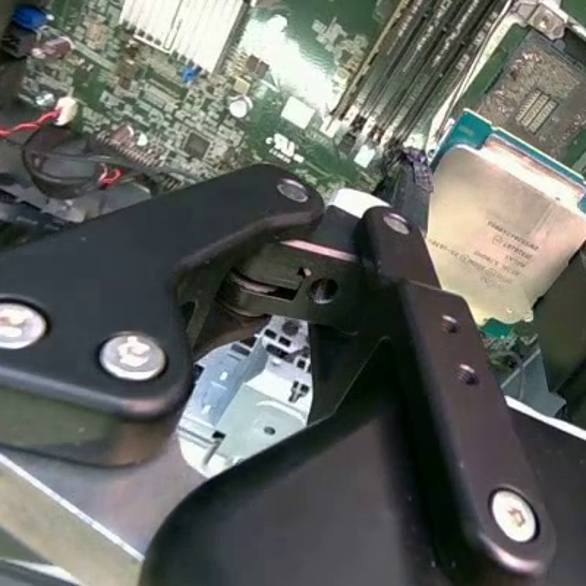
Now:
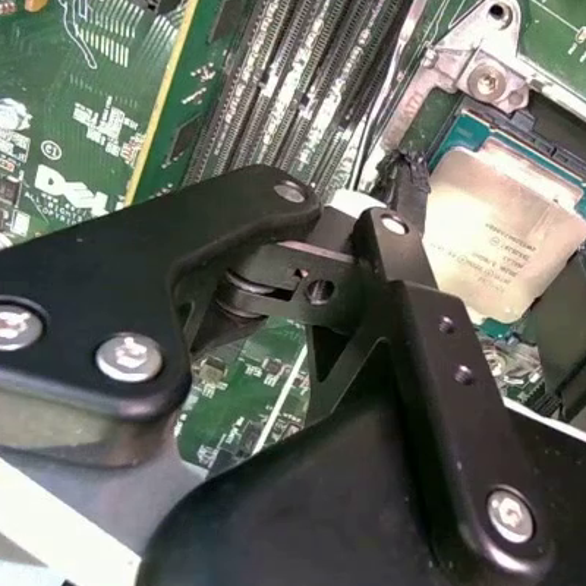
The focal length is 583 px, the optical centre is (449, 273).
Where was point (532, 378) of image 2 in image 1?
hidden
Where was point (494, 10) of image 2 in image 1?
out of view
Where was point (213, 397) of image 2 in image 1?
hidden
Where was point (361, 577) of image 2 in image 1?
on the gripper
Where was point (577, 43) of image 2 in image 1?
out of view
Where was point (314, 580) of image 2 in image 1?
on the gripper
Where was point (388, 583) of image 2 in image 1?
on the gripper
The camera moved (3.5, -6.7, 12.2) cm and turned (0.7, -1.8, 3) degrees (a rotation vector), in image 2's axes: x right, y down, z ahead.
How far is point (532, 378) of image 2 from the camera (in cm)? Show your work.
Same point in image 1: hidden, so can't triangulate
Estimated depth ≈ 18.2 cm
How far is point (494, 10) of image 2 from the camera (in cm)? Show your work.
Same point in image 1: out of view, so can't triangulate
Estimated depth ≈ 13.0 cm
